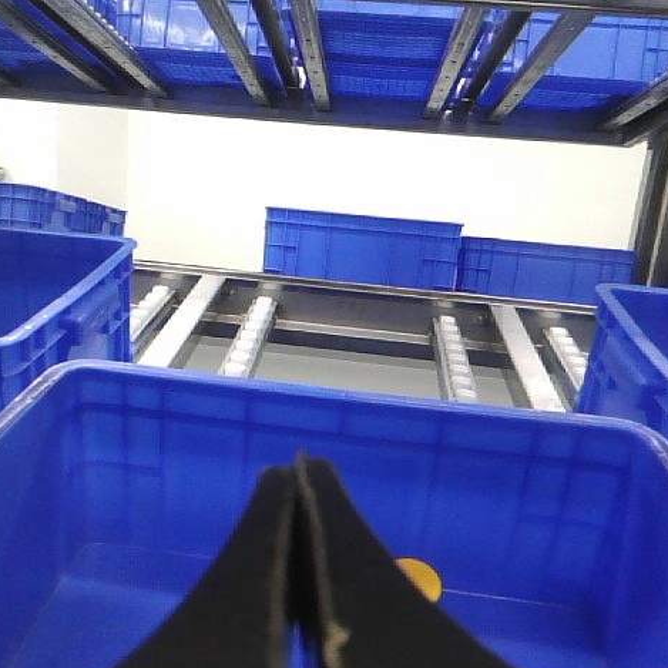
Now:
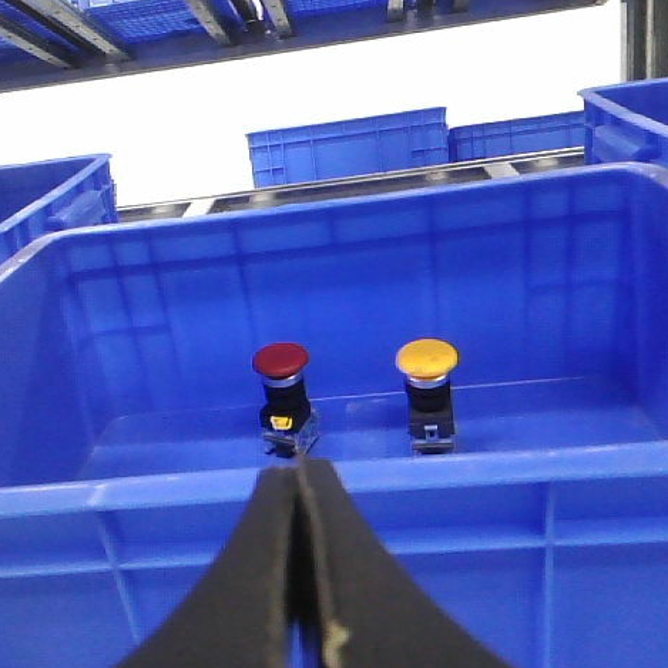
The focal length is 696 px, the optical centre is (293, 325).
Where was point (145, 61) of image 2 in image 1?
[183, 103]
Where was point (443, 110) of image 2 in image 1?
[460, 227]
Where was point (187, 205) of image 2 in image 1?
[196, 280]
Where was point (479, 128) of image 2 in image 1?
[489, 242]
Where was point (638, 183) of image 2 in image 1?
[644, 452]
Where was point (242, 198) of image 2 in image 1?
[252, 283]
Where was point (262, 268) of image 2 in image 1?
[267, 439]
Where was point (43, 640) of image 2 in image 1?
out of view
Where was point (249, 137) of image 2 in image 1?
[269, 210]
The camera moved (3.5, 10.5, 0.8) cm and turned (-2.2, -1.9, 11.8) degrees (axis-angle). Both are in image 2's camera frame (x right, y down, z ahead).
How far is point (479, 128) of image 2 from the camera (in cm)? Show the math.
In image 1: (489, 242)
Lens distortion: small
Corrected for the turn = (489, 242) rotated by (2.2, 1.9, -11.8) degrees = (491, 173)
Parallax in y = 173 - 128 = 45 px
Pixels from centre = 173 - 325 = -152 px
Depth = (focal length · move down - pixels from centre · move ahead) / parallax = (696 · 10.5 - (-152) · 0.8) / 45 = (7308 - (-121.6)) / 45 = 7429.6 / 45 = 165.1 cm
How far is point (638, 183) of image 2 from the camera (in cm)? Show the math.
In image 1: (644, 452)
Lens distortion: small
Corrected for the turn = (644, 452) rotated by (2.2, 1.9, -11.8) degrees = (688, 349)
Parallax in y = 349 - 183 = 166 px
Pixels from centre = 349 - 325 = 24 px
Depth = (focal length · move down - pixels from centre · move ahead) / parallax = (696 · 10.5 - 24 · 0.8) / 166 = (7308 - 19.2) / 166 = 7288.8 / 166 = 43.9 cm
